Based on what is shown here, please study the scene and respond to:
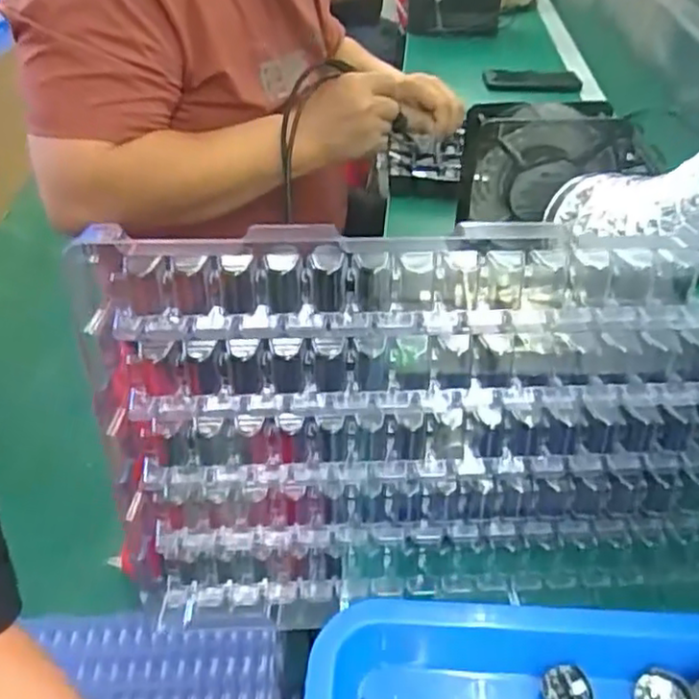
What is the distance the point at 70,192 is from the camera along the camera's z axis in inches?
25.96

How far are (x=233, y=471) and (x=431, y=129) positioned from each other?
65.8 centimetres

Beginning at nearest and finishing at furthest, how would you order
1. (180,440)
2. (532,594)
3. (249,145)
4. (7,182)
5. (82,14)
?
(180,440)
(532,594)
(82,14)
(249,145)
(7,182)

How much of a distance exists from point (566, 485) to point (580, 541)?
0.038 m

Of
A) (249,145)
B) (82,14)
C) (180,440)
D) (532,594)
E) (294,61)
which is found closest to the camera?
(180,440)

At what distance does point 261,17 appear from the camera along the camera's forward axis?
29.89 inches

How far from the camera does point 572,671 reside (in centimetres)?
36.2

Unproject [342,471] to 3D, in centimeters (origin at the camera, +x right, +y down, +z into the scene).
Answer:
(-0.3, 6.2, 34.9)

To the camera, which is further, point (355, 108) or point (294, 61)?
point (294, 61)

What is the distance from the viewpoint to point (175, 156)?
659 millimetres

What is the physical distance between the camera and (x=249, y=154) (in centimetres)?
68.9

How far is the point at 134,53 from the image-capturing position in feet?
2.025

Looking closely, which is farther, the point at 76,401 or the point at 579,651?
the point at 76,401

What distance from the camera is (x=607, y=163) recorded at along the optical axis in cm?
65.2

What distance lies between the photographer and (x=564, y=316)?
30.9 cm

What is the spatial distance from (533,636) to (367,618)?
89mm

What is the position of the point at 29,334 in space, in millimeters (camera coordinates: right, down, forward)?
(-944, -46, 2053)

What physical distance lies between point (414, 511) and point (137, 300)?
0.185m

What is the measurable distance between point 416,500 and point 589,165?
16.66 inches

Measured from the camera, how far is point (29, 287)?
204.2cm

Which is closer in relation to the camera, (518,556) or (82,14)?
(518,556)

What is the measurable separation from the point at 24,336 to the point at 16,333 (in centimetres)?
2.3

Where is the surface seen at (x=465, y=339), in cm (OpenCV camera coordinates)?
(5.4, -0.5, 31.7)
